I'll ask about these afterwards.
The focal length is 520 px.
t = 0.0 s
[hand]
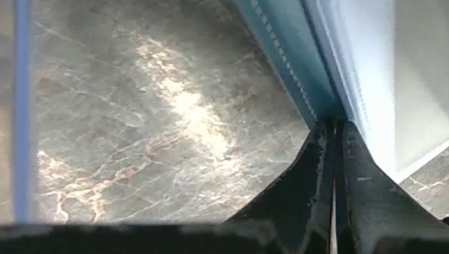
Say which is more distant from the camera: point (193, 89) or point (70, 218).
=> Measured from the camera, the farther of point (193, 89) and point (70, 218) is point (70, 218).
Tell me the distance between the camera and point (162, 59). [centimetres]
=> Judging by eye, point (162, 59) is 12.0 centimeters from the camera.
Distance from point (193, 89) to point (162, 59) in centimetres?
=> The 3D distance between point (162, 59) and point (193, 89) comes to 1.3 centimeters.
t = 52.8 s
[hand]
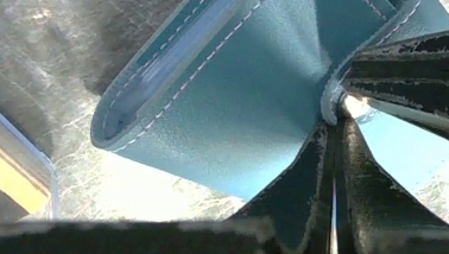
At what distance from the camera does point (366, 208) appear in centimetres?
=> Point (366, 208) sits 8.3 centimeters from the camera.
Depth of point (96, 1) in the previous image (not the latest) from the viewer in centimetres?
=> Relative to the camera, point (96, 1) in the previous image (not the latest) sits at a depth of 10.5 centimeters.
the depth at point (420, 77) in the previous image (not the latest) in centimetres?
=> The range from the camera to point (420, 77) in the previous image (not the latest) is 13.1 centimeters.
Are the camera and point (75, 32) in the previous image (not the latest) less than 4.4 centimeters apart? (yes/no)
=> No.
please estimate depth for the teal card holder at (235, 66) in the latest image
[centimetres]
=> Seen from the camera, the teal card holder at (235, 66) in the latest image lies at a depth of 12.2 centimeters.
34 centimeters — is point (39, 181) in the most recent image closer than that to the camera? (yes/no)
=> Yes.
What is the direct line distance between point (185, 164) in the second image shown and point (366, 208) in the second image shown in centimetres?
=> The actual distance between point (185, 164) in the second image shown and point (366, 208) in the second image shown is close to 6.5 centimeters.
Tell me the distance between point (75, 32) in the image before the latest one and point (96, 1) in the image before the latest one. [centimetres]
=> As the crow flies, point (75, 32) in the image before the latest one to point (96, 1) in the image before the latest one is 0.9 centimeters.
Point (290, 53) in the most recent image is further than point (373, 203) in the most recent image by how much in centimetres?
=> Compared with point (373, 203) in the most recent image, point (290, 53) in the most recent image is farther from the lens by 3.9 centimeters.
